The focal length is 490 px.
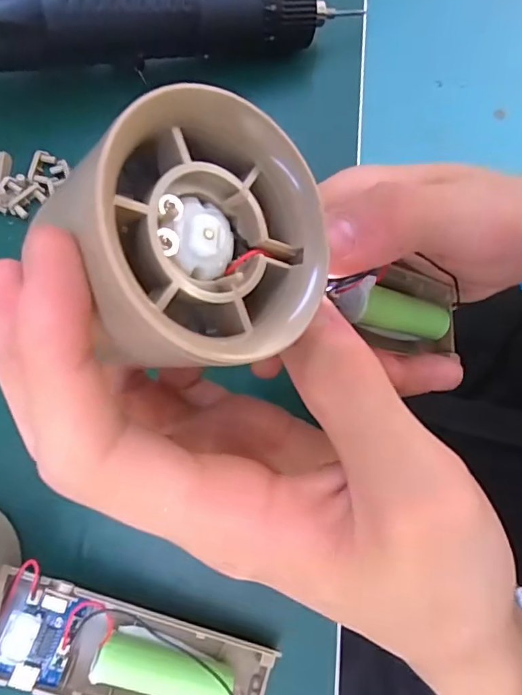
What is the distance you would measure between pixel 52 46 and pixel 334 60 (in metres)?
0.160

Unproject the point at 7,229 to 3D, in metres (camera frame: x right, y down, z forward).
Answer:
(-0.127, -0.060, 0.239)

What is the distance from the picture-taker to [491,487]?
0.347 m

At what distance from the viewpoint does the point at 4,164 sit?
0.241 metres

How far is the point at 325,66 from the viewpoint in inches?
11.21

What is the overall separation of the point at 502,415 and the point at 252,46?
0.949ft

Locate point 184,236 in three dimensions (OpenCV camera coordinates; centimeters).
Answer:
(-1.7, -2.5, 10.6)

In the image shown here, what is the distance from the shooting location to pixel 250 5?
23.2cm

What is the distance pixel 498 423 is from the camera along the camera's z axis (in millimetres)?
352

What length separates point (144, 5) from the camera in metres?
0.219

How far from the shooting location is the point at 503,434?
1.149 ft

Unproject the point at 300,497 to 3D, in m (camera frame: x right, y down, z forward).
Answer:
(0.009, 0.034, 0.117)

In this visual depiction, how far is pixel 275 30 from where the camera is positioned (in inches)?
9.51

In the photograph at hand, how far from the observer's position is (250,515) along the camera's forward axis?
0.362 ft
